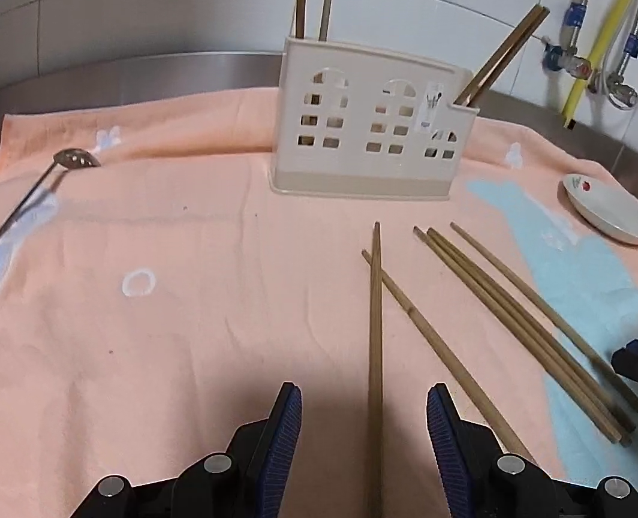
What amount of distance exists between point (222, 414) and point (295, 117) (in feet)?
0.786

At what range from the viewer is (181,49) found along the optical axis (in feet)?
1.210

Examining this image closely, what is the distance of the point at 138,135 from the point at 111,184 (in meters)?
0.094

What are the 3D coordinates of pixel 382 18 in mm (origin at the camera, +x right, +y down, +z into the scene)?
(68, -302, 386)

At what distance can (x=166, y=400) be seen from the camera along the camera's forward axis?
0.537 feet

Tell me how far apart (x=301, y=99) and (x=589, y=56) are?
0.504 m

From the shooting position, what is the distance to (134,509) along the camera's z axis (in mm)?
61

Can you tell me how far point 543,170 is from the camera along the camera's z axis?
50.1 cm

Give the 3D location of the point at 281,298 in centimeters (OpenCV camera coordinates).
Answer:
(-2.4, 2.4, 23.2)

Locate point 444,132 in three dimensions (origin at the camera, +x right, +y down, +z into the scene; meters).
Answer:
(0.117, -0.125, 0.330)

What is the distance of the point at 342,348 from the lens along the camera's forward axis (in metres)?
0.206

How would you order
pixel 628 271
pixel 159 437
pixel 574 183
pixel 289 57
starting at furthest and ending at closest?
pixel 574 183, pixel 628 271, pixel 289 57, pixel 159 437

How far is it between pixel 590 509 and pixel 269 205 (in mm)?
305

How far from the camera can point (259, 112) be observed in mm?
389

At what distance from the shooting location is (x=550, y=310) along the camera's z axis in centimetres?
25.0

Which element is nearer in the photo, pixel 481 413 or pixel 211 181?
pixel 481 413

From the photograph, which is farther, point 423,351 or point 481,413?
point 423,351

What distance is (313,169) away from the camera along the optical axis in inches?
13.07

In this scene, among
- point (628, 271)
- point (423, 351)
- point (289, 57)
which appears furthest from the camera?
point (628, 271)

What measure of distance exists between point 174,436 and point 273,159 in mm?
279

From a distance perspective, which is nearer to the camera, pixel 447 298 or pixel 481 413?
pixel 481 413

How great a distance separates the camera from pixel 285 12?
0.366 m

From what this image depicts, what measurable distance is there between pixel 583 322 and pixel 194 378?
29.3 cm
